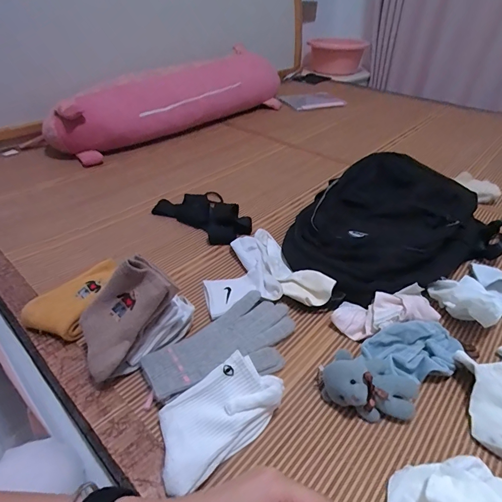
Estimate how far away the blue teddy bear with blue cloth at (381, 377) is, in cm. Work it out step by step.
Edge pixels: (318, 372), (454, 371)
True size ≈ 17.7 cm
Size in the image = √((454 − 318)² + (372 − 371)²) = 136 px
Focal length ≈ 340 px
Distance from the camera = focal length × true size / size in the image = 340 × 17.7 / 136 = 44.2 cm
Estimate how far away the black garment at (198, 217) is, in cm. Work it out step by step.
Edge pixels: (161, 199), (236, 238)
True size ≈ 19.1 cm
Size in the image = √((236 − 161)² + (238 − 199)²) = 85 px
Distance from the camera = focal length × true size / size in the image = 340 × 19.1 / 85 = 76.4 cm
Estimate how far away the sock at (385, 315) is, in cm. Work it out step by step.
Edge pixels: (334, 325), (429, 301)
True size ≈ 14.6 cm
Size in the image = √((429 − 334)² + (325 − 301)²) = 98 px
Distance from the camera = focal length × true size / size in the image = 340 × 14.6 / 98 = 50.7 cm
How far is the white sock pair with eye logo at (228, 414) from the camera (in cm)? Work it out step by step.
Edge pixels: (163, 481), (282, 380)
True size ≈ 17.4 cm
Size in the image = √((282 − 163)² + (481 − 380)²) = 156 px
Distance from the camera = focal length × true size / size in the image = 340 × 17.4 / 156 = 37.9 cm
